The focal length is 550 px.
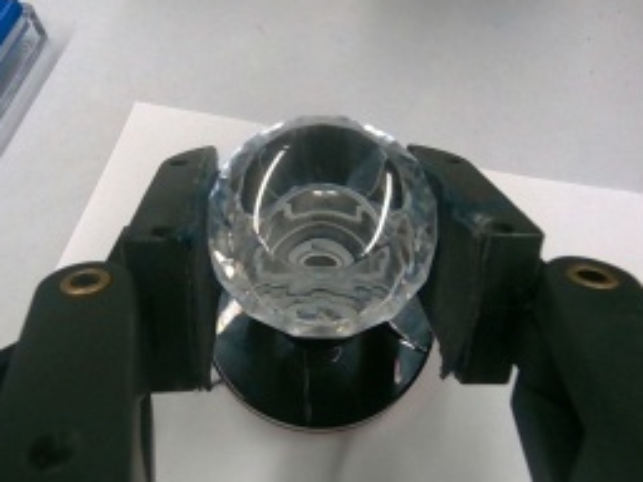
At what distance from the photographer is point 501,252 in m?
0.076

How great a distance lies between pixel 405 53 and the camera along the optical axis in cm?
17.4

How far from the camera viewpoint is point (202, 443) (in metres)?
0.126

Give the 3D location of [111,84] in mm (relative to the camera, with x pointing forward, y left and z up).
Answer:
(167, 66, 50)

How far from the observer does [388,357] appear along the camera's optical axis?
0.368ft

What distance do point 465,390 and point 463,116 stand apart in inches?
3.13

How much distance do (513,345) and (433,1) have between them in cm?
13.9

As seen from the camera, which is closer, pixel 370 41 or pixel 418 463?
pixel 418 463

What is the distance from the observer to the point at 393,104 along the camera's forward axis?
0.165 metres

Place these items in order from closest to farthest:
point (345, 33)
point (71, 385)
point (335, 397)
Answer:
point (71, 385) < point (335, 397) < point (345, 33)

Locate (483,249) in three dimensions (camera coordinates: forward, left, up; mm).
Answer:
(76, -22, -1)

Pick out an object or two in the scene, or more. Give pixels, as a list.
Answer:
- faceted crystal knob (322, 224)

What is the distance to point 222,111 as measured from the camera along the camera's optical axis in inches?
6.42

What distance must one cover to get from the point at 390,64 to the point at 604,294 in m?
0.118

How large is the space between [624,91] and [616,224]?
0.152ft

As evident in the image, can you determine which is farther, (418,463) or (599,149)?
(599,149)

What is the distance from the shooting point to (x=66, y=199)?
150mm

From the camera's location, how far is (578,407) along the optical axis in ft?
0.207
